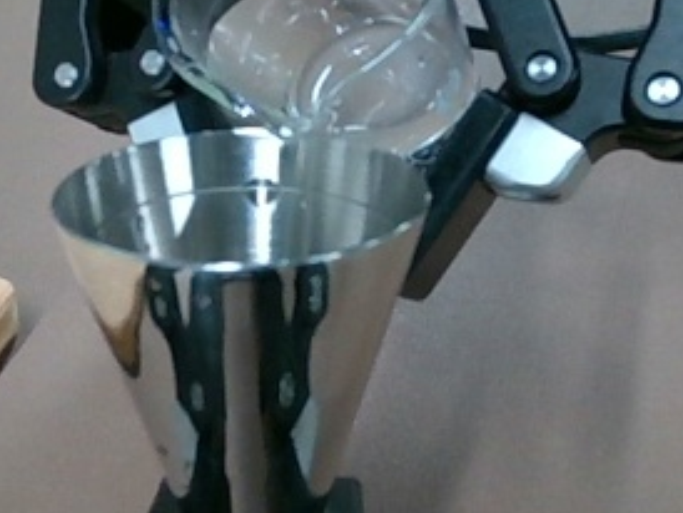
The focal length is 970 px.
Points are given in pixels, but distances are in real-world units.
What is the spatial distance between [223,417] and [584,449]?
18.7 cm

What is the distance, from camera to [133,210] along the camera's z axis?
0.136 metres

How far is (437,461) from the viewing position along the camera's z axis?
0.890 ft

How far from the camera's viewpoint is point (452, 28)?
0.164 m

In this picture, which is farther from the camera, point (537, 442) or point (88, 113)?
point (537, 442)

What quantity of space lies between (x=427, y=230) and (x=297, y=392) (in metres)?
0.064

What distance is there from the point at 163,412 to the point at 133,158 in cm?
3.7

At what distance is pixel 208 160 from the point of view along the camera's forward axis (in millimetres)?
141

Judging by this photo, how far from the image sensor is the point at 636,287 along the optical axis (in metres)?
0.332

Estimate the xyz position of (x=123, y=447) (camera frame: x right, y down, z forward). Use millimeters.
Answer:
(-57, 49, 255)

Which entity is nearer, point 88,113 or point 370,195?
point 370,195

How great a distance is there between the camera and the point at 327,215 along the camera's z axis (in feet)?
0.464

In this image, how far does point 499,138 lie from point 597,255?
0.176 meters

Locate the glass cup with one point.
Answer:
(317, 21)

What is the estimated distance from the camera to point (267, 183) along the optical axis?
0.143 metres

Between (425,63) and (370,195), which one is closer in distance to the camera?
(370,195)

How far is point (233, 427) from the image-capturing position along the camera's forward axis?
4.72 inches

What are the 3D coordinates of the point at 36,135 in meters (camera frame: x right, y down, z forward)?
(-0.106, -0.042, 0.329)
